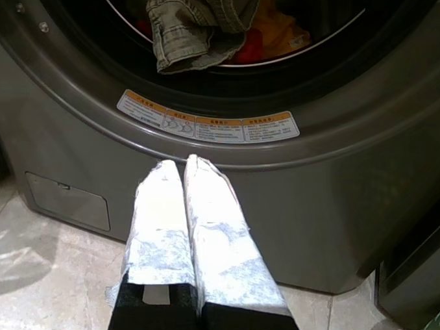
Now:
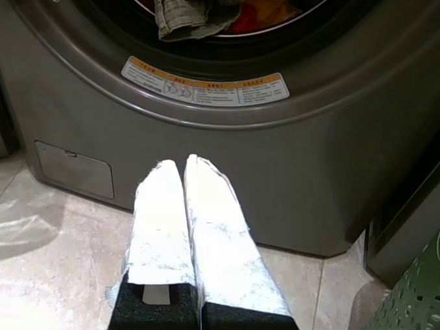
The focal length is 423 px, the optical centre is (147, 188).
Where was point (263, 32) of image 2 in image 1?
[271, 63]
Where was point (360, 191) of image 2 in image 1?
[374, 233]
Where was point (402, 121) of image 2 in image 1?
[424, 167]
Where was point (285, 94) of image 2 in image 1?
[295, 133]
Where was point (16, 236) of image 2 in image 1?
[7, 270]
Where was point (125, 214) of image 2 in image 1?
[122, 245]
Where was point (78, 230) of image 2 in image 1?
[72, 264]
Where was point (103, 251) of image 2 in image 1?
[99, 287]
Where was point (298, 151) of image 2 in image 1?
[309, 192]
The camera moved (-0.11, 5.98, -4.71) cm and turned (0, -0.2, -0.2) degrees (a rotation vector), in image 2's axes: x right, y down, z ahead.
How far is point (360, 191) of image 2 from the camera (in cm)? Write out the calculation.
Match in image 1: (374, 233)
Lens distortion: small
With the camera's turn undone = (374, 233) rotated by (0, 0.2, 0.2) degrees = (376, 234)
Disparity in y = 234 - 191 = 43 px
Pixels from centre = 234 - 188 = 46 px
Depth = (focal length × move down - pixels from centre × move ahead) / disparity = (423 × 5.98 - 46 × (-4.71)) / 43 = (2529.54 - (-216.66)) / 43 = 2746.2 / 43 = 63.9 cm
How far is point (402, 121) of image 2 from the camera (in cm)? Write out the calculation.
Match in image 1: (424, 167)
Lens distortion: small
With the camera's turn undone = (424, 167) rotated by (0, 0.2, 0.2) degrees = (426, 168)
Disparity in y = 168 - 121 = 47 px
Pixels from centre = 168 - 188 = -20 px
Depth = (focal length × move down - pixels from centre × move ahead) / disparity = (423 × 5.98 - (-20) × (-4.71)) / 47 = (2529.54 - 94.2) / 47 = 2435.34 / 47 = 51.8 cm
